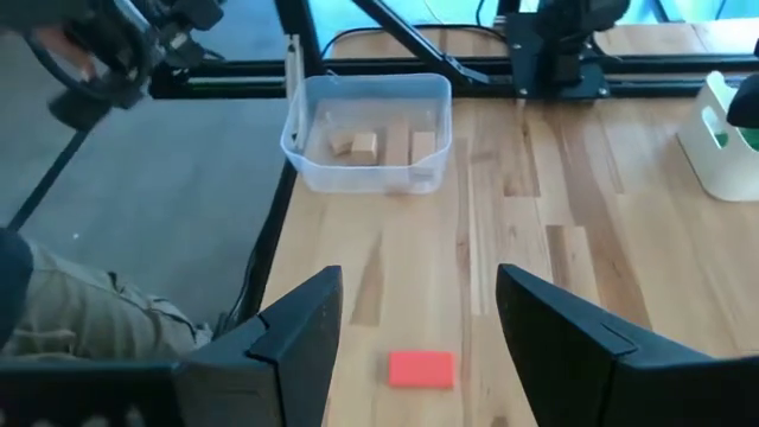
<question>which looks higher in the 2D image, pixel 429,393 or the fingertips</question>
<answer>The fingertips.</answer>
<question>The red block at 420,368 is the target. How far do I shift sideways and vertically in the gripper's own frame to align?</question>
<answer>Right 2.0 centimeters, then down 20.6 centimeters.</answer>
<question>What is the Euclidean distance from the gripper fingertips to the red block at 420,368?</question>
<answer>About 28.1 centimeters.</answer>
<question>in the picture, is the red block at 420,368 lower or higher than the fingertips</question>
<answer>Lower.</answer>
